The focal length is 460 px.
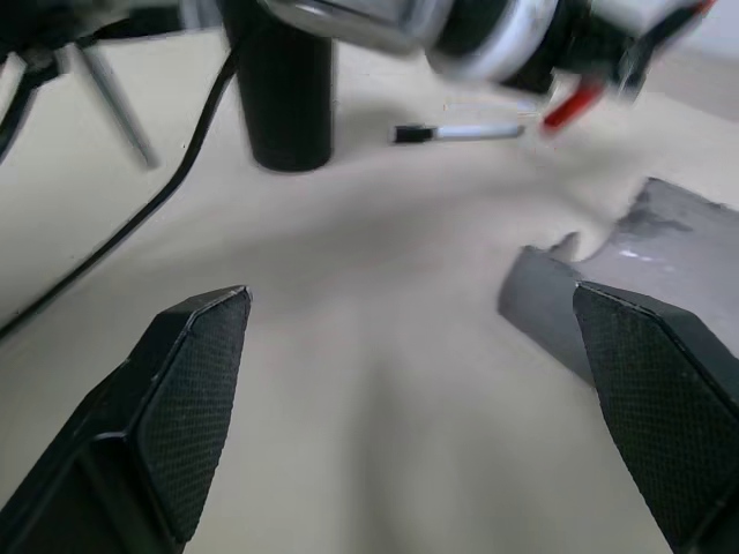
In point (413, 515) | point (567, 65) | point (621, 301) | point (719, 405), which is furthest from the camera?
point (567, 65)

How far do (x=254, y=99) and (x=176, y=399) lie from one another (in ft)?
0.791

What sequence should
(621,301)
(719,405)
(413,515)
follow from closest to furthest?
(719,405) < (621,301) < (413,515)

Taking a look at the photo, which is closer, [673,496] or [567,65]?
[673,496]

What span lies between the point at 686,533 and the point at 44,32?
0.190 metres

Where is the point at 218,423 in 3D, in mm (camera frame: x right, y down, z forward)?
(-26, 26, 80)

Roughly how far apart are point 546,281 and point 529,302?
14 mm

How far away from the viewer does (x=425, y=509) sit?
0.475ft

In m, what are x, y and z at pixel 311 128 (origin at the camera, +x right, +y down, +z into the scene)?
(-0.035, -0.097, 0.299)

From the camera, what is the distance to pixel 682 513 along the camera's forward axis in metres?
0.065

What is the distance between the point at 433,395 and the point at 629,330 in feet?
0.353

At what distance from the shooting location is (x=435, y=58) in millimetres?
186

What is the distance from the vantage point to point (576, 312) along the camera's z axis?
101 millimetres

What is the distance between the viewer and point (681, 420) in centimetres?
6.6

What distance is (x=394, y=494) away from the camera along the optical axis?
14.9 cm

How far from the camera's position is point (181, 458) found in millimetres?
66

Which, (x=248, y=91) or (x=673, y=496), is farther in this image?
(x=248, y=91)

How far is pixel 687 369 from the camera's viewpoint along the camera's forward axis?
0.065 m

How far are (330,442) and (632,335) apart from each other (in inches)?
4.47

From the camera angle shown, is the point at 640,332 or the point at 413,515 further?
the point at 413,515

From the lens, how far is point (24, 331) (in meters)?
0.190

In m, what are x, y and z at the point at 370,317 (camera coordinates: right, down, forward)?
(0.003, 0.019, 0.210)

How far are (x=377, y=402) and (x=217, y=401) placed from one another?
0.104m
